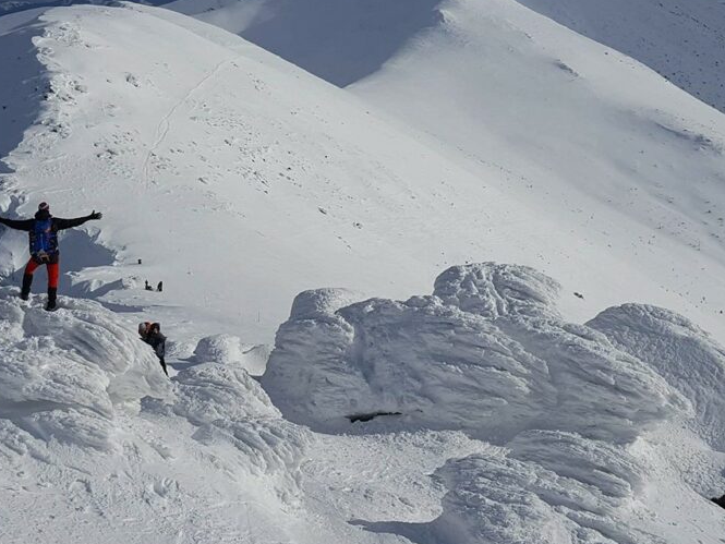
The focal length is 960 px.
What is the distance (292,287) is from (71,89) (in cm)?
2199

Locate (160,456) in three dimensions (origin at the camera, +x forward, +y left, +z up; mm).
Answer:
(12221, 2602, -2358)

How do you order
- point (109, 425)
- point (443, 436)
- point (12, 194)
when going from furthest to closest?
point (12, 194) > point (443, 436) > point (109, 425)

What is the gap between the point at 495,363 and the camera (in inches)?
662

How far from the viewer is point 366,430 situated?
622 inches

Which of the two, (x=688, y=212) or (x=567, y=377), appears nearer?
(x=567, y=377)

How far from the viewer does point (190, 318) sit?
814 inches

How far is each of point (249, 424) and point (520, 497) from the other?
3.79 metres

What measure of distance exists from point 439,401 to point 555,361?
8.17ft

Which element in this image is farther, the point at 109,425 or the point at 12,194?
the point at 12,194

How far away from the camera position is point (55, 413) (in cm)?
1222

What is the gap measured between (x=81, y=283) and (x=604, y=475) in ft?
44.8

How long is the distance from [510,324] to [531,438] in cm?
318

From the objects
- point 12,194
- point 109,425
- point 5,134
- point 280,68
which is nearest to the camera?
point 109,425

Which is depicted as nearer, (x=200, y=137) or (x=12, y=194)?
(x=12, y=194)

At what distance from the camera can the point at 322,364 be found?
54.2ft

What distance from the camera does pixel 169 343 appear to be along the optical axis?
18298 millimetres

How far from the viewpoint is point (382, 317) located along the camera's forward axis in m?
17.8

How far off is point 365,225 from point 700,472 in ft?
72.2

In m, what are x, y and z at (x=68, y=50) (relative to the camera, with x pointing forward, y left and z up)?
(47.47, 15.19, 11.41)

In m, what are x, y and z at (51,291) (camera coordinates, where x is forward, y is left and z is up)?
(16.40, 5.47, -0.35)

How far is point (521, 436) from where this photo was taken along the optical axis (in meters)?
15.6

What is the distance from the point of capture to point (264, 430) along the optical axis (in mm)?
13621
